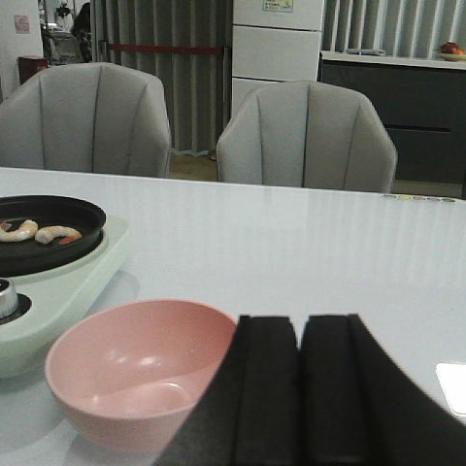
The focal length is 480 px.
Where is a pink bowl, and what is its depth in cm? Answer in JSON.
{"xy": [128, 373], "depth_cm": 36.3}
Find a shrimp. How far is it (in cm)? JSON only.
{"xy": [26, 230], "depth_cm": 49.6}
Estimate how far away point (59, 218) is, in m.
0.549
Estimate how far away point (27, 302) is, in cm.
38.1
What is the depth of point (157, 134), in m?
1.238
